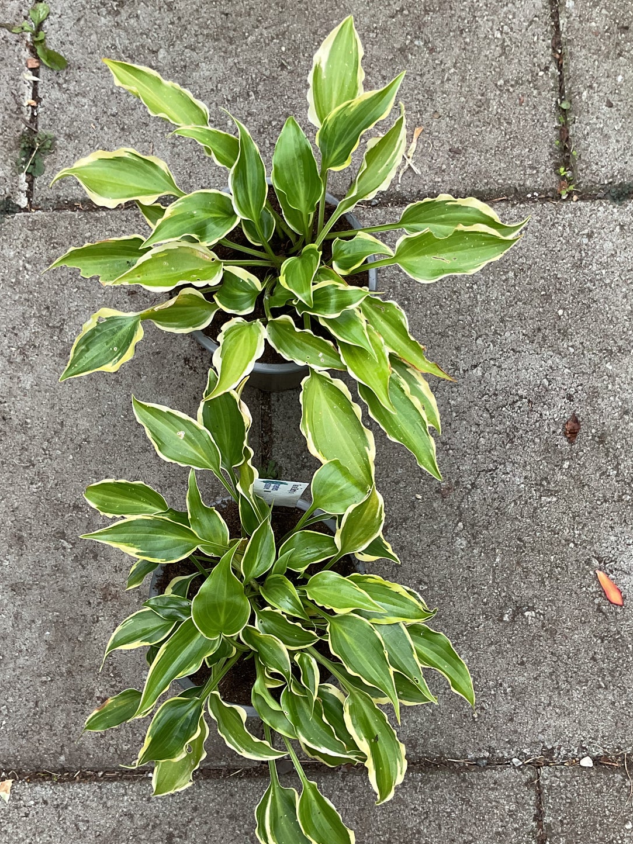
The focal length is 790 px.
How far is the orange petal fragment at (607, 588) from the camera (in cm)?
230.3
